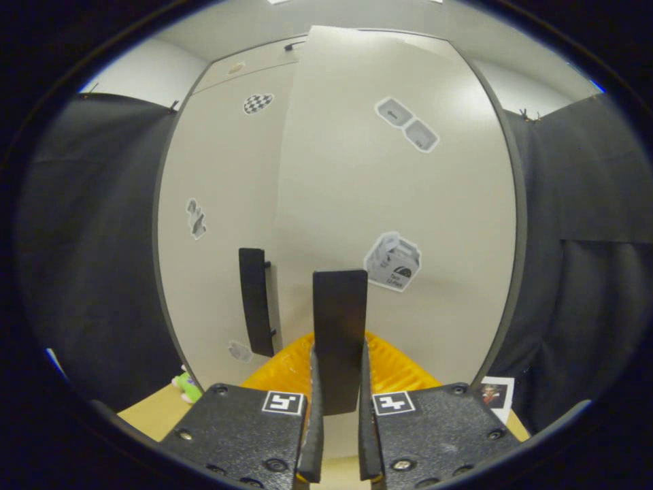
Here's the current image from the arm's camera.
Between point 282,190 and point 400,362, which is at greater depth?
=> Point 282,190 sits farther back.
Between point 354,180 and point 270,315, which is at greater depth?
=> Point 270,315 sits farther back.
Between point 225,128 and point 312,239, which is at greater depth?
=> Point 225,128 sits farther back.
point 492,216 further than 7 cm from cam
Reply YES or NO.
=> YES.
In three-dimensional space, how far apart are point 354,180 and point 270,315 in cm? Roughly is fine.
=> 21 cm or so.
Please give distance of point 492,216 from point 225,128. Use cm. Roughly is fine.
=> 37 cm
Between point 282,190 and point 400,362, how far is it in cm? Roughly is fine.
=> 18 cm or so.
